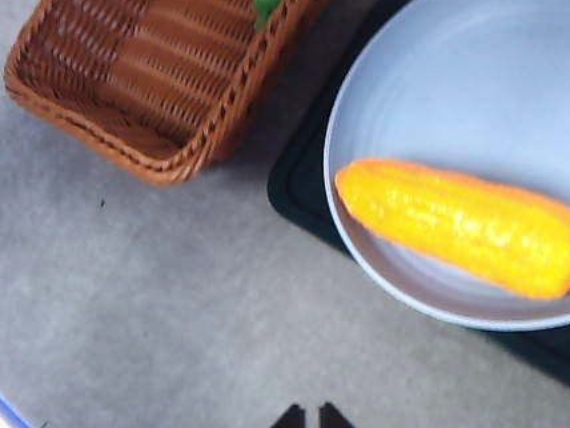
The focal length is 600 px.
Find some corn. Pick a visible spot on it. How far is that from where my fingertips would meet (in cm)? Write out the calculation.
Where the fingertips would meet: pixel (313, 421), depth ≈ 12.3 cm
Corn: pixel (516, 238), depth ≈ 27.8 cm
Forward = object depth − fingertip depth = 27.8 − 12.3 = 15.5 cm
Right of the fingertips ≈ 9.5 cm
Down from the fingertips ≈ -4.8 cm
Distance = √(forward² + right² + down²) = √(15.5² + 9.5² + (-4.8)²) = 18.8 cm
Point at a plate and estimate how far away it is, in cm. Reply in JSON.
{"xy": [557, 78], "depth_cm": 33.1}
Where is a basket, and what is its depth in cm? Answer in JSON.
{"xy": [155, 72], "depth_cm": 43.8}
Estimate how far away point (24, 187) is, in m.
0.470
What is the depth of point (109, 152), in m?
0.359
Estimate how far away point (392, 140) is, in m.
0.358
